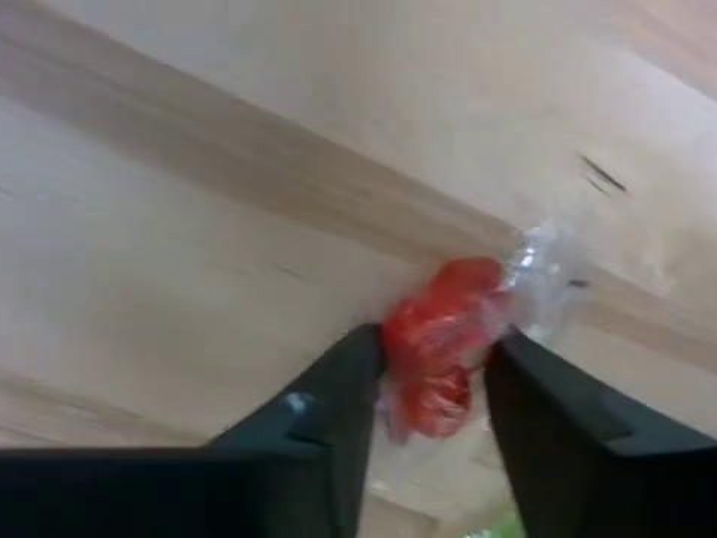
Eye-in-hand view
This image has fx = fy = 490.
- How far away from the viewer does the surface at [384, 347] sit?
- 4.1 inches
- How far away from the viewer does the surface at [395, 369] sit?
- 4.1 inches
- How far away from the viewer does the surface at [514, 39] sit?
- 3.8 inches
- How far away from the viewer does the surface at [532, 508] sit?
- 3.2 inches
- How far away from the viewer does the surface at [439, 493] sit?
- 4.7 inches
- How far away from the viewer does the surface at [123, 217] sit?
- 4.1 inches
